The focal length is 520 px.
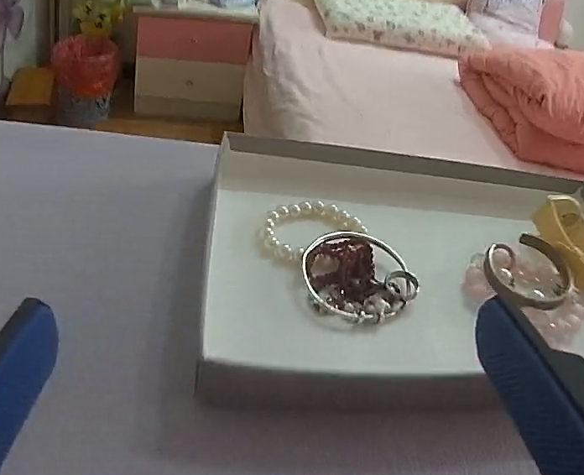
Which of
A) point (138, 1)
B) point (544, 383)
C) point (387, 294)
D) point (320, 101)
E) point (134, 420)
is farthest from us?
point (138, 1)

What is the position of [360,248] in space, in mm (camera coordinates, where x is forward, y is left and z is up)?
(325, -43, -8)

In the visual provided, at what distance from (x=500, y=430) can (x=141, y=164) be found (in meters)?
0.31

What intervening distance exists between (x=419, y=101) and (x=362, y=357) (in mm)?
1254

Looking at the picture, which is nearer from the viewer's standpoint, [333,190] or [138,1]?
[333,190]

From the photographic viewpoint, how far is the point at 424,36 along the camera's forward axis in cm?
171.2

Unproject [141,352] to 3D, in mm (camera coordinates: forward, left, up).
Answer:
(247, 74, -59)

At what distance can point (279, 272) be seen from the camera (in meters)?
0.31

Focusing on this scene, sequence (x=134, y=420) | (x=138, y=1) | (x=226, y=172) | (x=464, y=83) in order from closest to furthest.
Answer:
(x=134, y=420), (x=226, y=172), (x=464, y=83), (x=138, y=1)

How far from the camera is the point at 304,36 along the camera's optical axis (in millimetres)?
1657

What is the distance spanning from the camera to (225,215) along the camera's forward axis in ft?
1.13

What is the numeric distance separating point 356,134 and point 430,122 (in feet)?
0.86

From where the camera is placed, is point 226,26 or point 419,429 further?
point 226,26

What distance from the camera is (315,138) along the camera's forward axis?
1125 mm

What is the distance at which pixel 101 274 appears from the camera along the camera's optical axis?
0.925 feet

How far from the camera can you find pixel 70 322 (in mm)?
251

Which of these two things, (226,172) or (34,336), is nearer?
(34,336)

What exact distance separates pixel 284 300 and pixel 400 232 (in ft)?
0.38

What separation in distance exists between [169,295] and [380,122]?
1047 millimetres

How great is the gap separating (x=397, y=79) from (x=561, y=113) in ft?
1.79

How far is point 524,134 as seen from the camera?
122.7 cm

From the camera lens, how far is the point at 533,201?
0.42 meters

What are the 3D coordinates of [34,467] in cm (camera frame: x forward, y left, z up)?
(18.5, 10.6, -10.2)
